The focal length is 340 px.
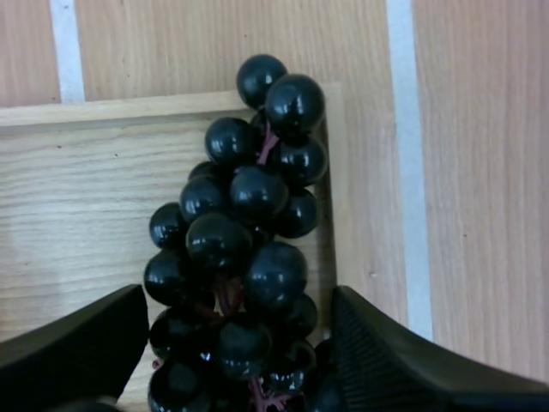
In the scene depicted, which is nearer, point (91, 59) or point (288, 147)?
point (288, 147)

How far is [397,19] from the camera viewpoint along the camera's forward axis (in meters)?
0.16

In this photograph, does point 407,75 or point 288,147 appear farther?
point 407,75

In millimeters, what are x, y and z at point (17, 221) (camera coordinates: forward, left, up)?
(161, 126, -6)

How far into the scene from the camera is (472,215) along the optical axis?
16.2 centimetres

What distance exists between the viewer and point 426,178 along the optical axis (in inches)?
6.35

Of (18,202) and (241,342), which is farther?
(18,202)

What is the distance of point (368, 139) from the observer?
0.16m

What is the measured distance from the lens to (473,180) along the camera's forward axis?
16.1cm

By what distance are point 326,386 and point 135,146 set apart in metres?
0.13

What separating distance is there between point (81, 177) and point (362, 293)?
0.15m

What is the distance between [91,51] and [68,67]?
14 mm

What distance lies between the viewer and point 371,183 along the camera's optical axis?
0.16 meters

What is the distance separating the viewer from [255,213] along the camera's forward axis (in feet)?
0.36

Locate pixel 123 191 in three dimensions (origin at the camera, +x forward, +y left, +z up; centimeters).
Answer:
(15.8, 7.3, 0.8)

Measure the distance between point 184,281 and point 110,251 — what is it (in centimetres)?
6.9

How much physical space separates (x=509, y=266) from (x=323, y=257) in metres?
0.09

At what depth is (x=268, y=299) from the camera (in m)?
0.10

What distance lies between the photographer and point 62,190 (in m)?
0.16

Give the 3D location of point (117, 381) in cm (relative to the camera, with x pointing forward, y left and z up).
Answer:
(9.7, 4.7, -5.1)

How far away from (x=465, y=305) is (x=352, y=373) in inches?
4.02
